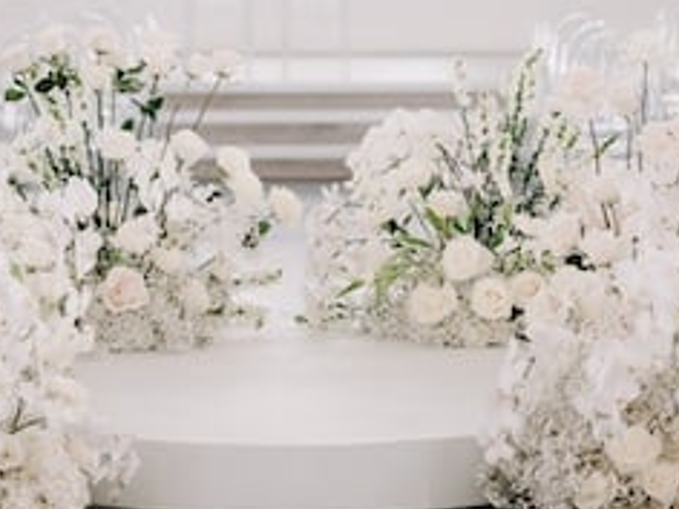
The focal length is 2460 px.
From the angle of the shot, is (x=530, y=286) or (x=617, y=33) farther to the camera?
(x=617, y=33)

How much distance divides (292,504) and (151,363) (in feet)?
3.17

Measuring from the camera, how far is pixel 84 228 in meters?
6.54

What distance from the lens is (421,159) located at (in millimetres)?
6490

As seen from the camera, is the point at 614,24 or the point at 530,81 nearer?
the point at 530,81

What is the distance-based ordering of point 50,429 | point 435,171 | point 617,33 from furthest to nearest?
1. point 617,33
2. point 435,171
3. point 50,429

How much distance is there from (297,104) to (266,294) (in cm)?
461

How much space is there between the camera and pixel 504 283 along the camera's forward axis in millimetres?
6152

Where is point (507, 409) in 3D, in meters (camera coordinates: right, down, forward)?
(0.37, 0.34, 5.46)

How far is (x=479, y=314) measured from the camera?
6.21 m

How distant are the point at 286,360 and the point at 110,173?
71cm

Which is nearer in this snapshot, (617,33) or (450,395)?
(450,395)

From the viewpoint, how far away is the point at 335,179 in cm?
1229

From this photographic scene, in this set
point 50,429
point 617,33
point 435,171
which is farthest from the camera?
point 617,33

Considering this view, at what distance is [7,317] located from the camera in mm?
5236

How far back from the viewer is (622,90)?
20.0ft

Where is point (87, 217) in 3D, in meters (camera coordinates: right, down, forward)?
(-0.66, -0.10, 6.43)

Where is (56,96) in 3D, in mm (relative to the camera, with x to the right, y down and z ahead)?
(-779, -435, 6742)

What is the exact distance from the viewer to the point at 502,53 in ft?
48.4

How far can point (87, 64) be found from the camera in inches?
261

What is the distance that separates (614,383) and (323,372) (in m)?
1.13

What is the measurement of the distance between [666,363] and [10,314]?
142 centimetres

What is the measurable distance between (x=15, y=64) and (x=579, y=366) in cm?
208
